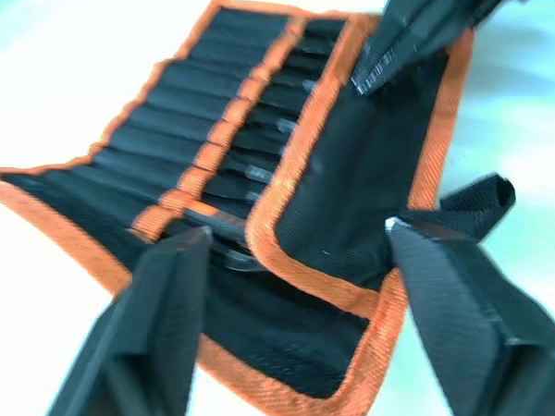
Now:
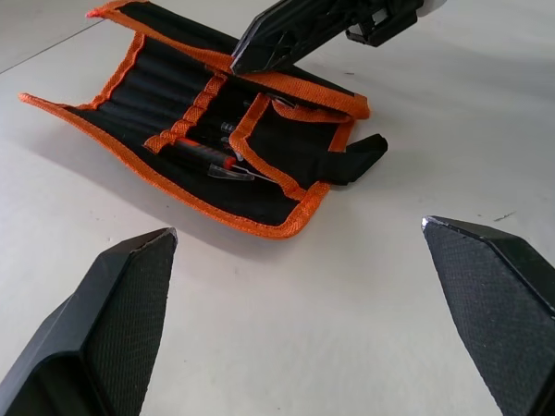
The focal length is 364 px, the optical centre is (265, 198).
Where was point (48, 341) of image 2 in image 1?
on the gripper
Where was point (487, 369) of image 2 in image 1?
on the gripper
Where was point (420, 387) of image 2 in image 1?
out of view
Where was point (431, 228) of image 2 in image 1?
on the gripper
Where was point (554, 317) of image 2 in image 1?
on the gripper
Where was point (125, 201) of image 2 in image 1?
hidden
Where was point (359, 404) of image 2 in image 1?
out of view
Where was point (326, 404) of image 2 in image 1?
out of view
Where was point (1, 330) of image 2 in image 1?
out of view
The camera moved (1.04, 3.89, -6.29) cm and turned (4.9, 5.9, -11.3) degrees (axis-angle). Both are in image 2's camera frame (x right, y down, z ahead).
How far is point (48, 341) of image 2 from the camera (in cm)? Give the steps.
In image 1: it moves with the camera, so can't triangulate
Estimated depth: about 5.7 cm
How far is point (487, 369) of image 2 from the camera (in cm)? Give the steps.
In image 1: it moves with the camera, so can't triangulate
Estimated depth: about 7.5 cm
